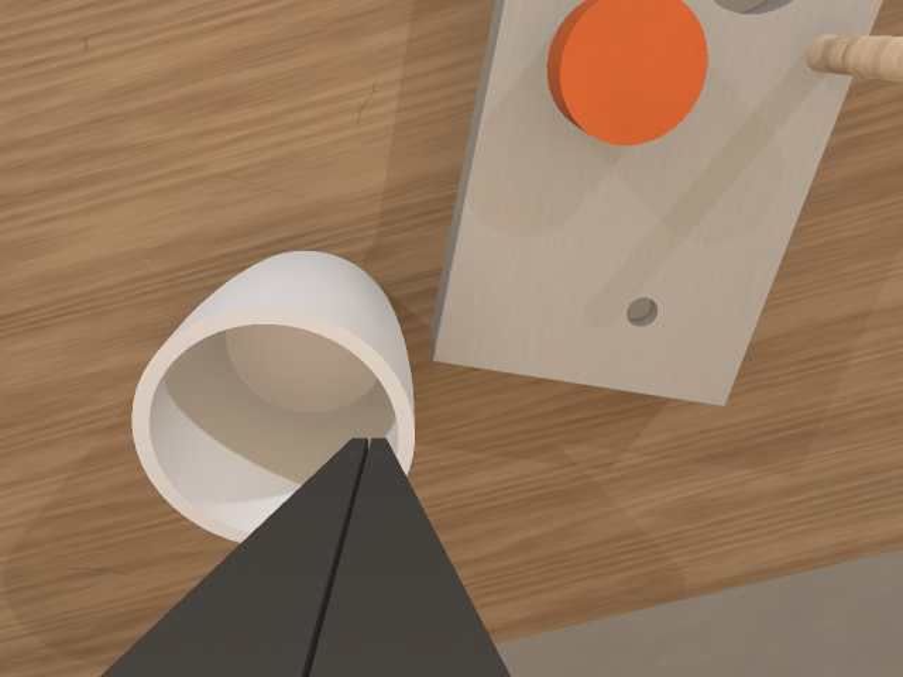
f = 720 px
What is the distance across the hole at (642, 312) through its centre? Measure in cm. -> 1.1 cm
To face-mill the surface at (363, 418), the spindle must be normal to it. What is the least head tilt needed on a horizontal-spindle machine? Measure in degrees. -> 8°
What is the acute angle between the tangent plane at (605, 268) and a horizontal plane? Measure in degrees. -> 0°
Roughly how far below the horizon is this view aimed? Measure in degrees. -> 66°
